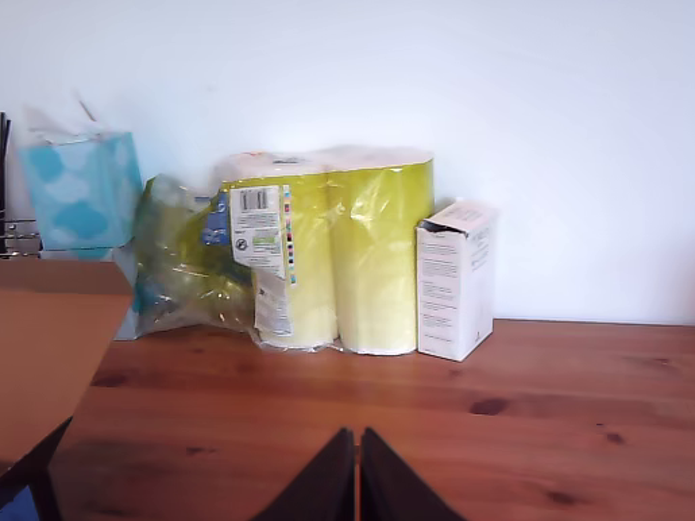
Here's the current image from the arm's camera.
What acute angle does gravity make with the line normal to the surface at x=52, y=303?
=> Approx. 33°
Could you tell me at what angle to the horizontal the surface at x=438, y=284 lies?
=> Approx. 87°
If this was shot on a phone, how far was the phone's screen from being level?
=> Approx. 73°
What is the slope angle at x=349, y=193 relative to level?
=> Approx. 86°
